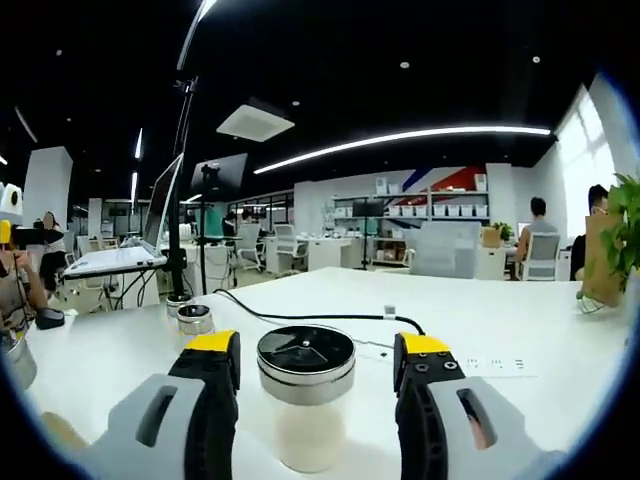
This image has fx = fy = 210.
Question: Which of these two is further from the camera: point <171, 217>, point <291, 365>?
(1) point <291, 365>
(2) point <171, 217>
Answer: (2)

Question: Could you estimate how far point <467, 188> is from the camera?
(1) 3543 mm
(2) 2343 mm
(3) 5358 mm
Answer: (1)

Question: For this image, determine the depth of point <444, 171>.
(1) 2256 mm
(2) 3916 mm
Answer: (2)

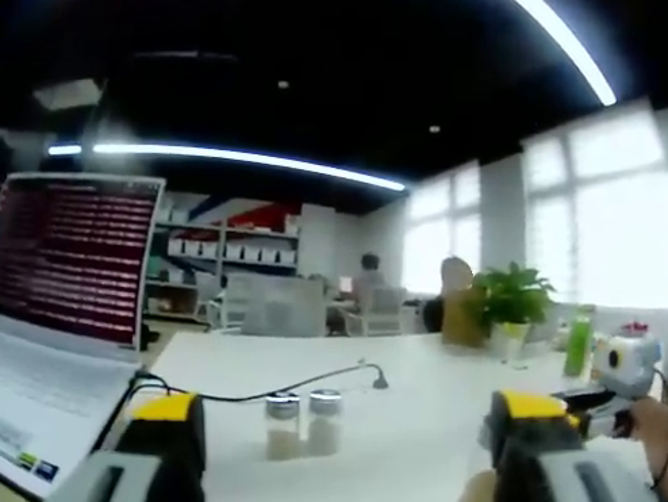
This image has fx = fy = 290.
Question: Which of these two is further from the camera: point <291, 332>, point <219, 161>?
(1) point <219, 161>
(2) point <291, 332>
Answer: (1)

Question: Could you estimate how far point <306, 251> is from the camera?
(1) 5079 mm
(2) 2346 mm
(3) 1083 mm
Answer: (1)

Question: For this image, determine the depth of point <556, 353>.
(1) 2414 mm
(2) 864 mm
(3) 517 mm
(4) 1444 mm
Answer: (2)

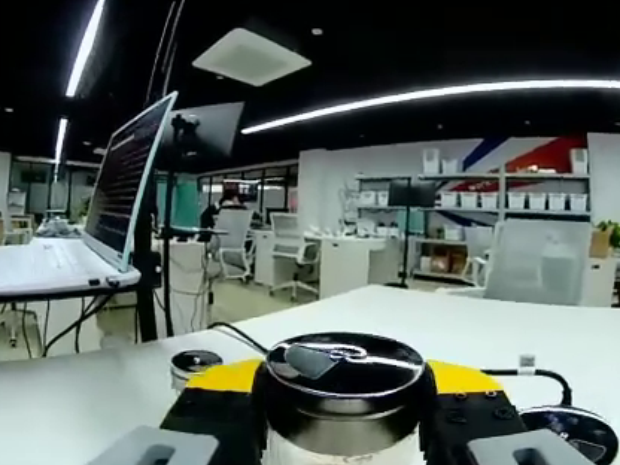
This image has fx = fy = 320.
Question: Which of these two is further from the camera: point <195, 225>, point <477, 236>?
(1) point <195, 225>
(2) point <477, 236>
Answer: (2)

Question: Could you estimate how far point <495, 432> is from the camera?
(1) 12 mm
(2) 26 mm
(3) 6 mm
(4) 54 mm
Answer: (4)

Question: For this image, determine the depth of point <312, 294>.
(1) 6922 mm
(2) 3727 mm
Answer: (2)

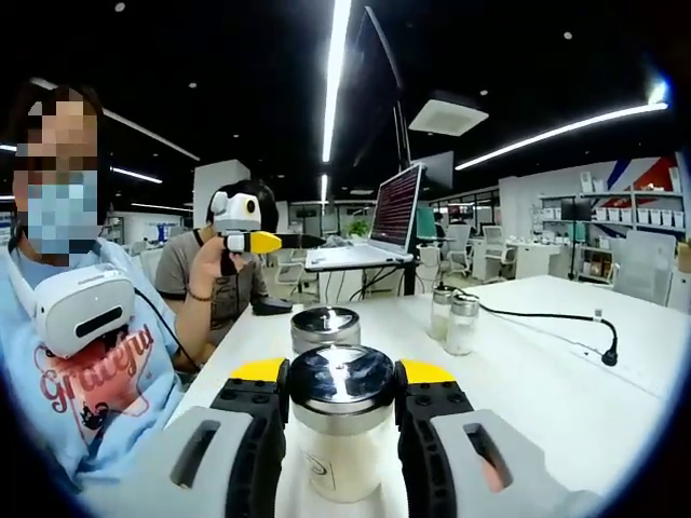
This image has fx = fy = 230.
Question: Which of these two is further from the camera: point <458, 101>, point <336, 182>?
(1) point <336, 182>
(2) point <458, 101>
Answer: (1)

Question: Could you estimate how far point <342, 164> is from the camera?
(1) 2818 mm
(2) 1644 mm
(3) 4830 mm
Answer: (3)

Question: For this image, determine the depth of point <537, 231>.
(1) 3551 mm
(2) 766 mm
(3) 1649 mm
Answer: (1)

